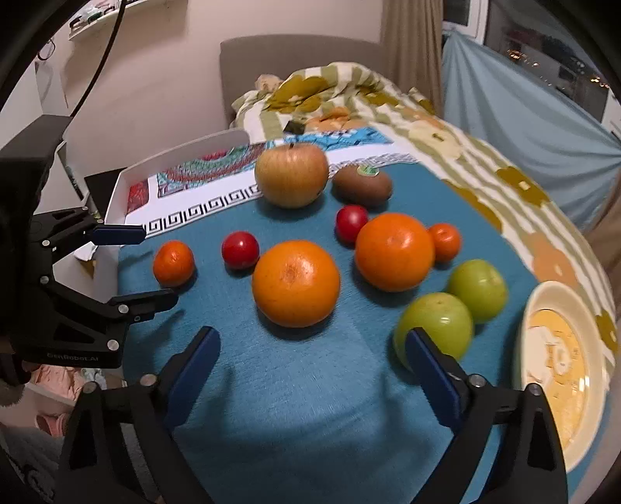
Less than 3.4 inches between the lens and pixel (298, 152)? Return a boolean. False
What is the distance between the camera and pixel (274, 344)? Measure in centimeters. It's about 15.4 centimeters away.
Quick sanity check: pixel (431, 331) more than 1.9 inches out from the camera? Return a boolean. True
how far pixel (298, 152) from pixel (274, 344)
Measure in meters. They're about 0.158 meters apart.
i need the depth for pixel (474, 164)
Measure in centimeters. Depth: 73.2 centimeters.
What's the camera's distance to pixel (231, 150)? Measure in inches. Depth: 11.9 inches.
